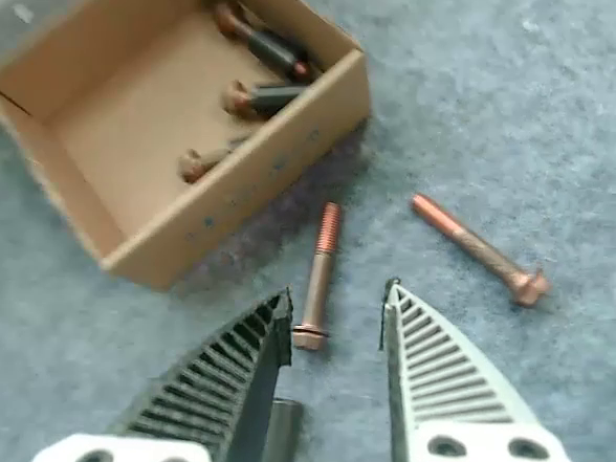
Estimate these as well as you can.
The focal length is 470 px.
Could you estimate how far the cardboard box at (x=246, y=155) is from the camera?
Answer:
roughly 8 inches
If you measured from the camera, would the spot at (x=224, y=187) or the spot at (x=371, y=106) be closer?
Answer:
the spot at (x=224, y=187)
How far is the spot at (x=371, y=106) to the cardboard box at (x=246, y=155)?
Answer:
roughly 3 inches
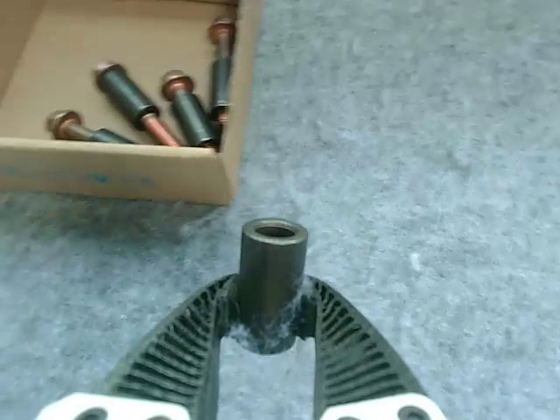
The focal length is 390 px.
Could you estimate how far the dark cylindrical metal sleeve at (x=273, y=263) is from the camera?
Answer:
roughly 4 inches
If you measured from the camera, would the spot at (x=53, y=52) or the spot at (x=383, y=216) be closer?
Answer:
the spot at (x=383, y=216)
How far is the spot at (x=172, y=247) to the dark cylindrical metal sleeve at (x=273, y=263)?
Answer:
roughly 4 inches
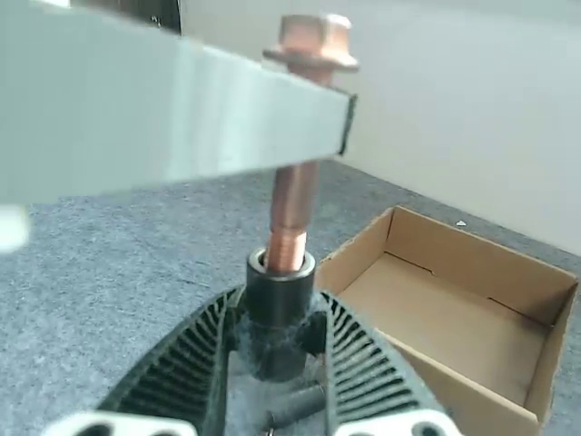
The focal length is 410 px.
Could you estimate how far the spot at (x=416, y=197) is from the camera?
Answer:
roughly 20 inches
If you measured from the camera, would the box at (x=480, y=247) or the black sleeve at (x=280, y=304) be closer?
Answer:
the black sleeve
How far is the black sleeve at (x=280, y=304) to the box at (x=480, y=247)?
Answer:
roughly 11 inches
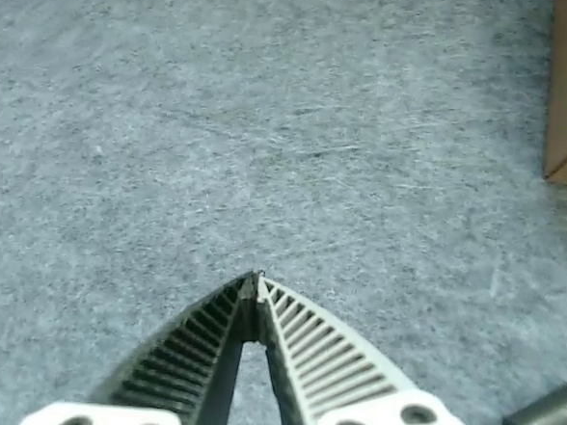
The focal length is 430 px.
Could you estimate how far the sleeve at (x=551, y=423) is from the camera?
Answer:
roughly 6 inches
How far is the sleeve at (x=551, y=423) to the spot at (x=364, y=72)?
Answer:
roughly 7 inches
